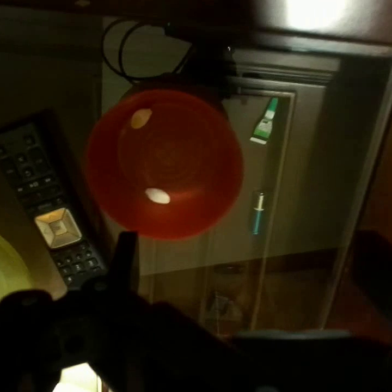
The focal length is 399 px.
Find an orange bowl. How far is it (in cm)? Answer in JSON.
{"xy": [170, 158], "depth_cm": 33.8}
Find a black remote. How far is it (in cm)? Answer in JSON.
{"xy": [42, 195], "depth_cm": 33.6}
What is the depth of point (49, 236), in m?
0.352
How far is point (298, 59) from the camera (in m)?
0.315
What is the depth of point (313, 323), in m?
0.430
